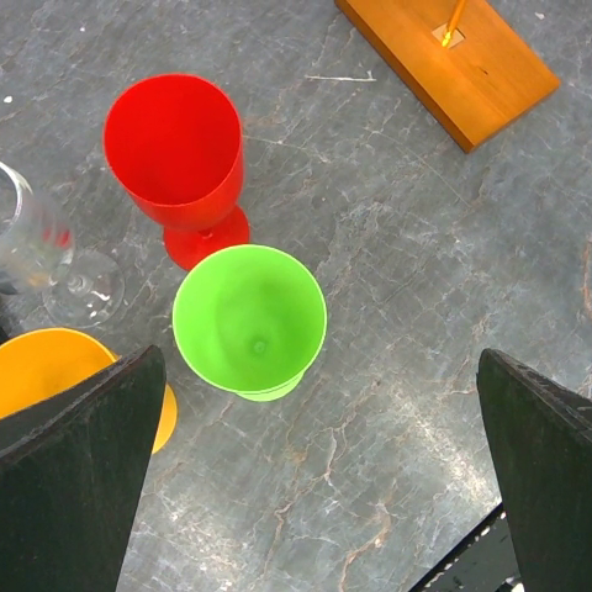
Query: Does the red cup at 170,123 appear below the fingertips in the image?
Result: no
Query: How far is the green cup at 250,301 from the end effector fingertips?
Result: 21.8 cm
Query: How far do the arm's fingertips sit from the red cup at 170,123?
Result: 26.2 cm
